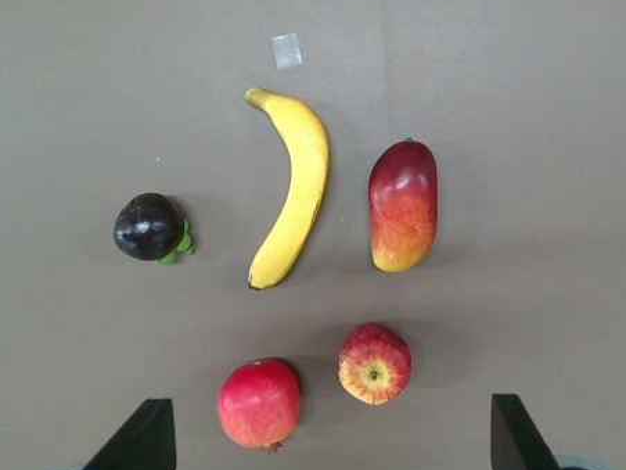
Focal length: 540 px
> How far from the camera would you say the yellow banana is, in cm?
49.3
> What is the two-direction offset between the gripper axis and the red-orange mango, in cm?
right 3.9, up 3.5
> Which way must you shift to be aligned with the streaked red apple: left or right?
right
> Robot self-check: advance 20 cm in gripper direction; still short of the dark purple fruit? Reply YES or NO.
YES
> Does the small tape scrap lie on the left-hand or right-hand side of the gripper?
left
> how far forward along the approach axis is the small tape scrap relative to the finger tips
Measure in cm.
35.9
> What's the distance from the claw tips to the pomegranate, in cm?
35.2
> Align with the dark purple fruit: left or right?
left
